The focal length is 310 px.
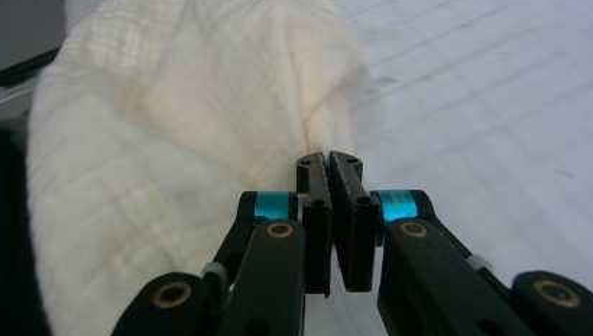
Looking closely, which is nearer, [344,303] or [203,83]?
[344,303]

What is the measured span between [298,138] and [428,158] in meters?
0.057

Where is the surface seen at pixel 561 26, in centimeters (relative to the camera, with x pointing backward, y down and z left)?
(-15.4, -6.9, -12.9)

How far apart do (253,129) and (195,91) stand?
0.144ft

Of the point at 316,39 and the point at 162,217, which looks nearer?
the point at 162,217

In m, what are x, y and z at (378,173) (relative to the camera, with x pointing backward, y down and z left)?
(-0.136, 0.002, -0.035)

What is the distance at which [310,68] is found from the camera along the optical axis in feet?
0.483

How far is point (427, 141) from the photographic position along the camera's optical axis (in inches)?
5.45

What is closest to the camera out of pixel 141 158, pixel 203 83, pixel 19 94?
pixel 141 158

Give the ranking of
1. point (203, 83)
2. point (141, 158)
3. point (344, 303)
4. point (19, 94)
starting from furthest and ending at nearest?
1. point (19, 94)
2. point (203, 83)
3. point (141, 158)
4. point (344, 303)

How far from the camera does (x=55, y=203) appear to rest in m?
0.135

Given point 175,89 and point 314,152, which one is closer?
point 314,152

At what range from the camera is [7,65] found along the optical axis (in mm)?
1184

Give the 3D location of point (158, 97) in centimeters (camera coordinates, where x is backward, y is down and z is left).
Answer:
(-16.5, -3.7, 7.3)

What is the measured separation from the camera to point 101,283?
0.113 metres

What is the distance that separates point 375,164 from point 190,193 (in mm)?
80

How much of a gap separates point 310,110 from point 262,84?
28mm

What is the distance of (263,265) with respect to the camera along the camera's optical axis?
61 mm

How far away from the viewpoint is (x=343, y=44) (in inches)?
6.33

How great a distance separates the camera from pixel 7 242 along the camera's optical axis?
208 mm

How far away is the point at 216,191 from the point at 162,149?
0.122 ft

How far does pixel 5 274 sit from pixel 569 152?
317mm

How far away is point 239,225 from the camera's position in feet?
0.267
